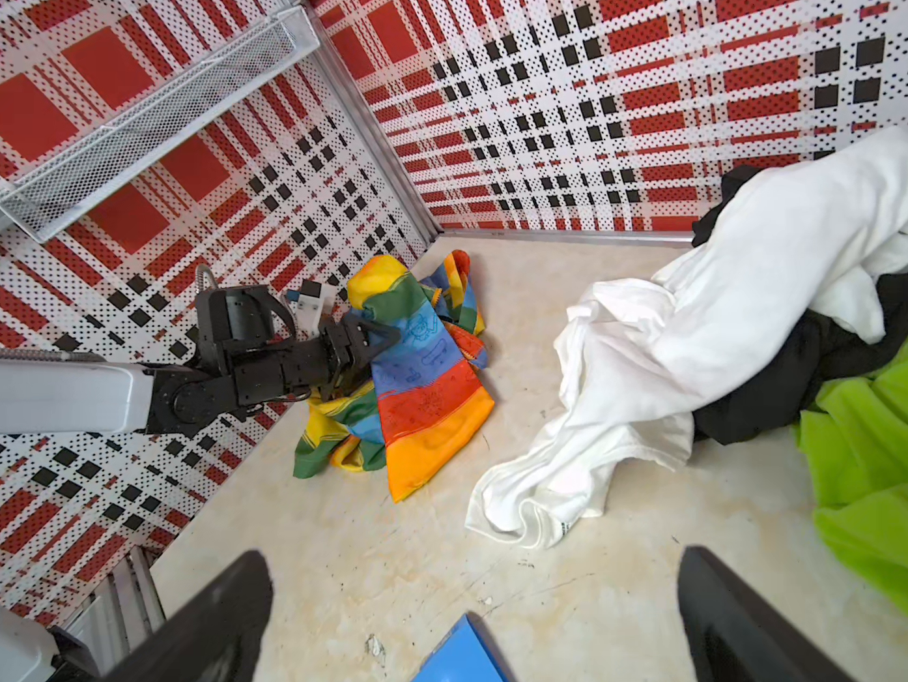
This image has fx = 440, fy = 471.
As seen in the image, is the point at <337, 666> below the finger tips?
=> yes
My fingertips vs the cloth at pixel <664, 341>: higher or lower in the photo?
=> lower
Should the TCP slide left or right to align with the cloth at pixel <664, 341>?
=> right
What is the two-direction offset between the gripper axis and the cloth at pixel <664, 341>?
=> right: 17.5 centimeters / down: 10.2 centimeters
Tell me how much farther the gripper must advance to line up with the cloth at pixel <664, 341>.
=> 29.0 centimeters
